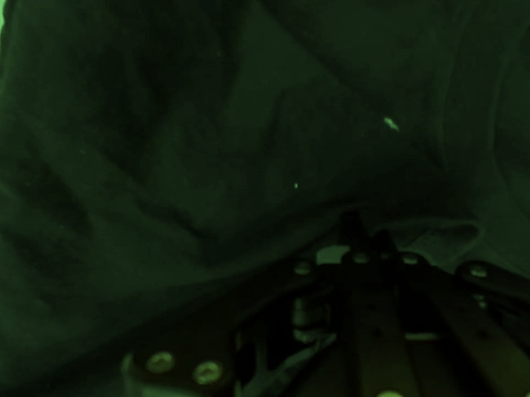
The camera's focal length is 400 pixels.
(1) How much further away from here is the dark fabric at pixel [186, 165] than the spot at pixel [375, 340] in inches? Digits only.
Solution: 3.5
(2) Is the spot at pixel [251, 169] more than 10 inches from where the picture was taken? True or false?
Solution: False.
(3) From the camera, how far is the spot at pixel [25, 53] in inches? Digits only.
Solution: 6.0
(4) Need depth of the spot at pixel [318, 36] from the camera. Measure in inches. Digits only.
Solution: 6.2
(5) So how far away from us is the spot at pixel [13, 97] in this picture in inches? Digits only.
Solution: 6.2
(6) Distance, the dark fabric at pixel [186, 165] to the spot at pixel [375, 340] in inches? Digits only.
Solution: 4.5
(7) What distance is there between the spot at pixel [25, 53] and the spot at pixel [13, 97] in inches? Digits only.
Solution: 0.7
